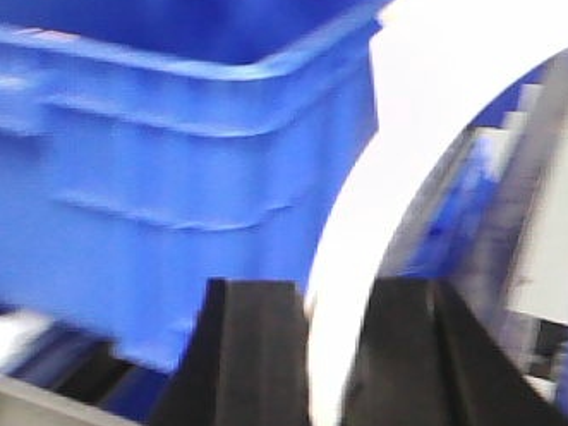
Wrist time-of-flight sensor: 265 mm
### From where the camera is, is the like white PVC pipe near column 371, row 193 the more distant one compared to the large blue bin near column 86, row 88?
no

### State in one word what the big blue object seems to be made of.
Plastic

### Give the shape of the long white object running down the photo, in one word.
Curved

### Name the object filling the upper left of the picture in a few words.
A blue bin

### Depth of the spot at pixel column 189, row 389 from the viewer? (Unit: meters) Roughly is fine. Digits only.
0.09

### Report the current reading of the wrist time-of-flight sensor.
265 mm

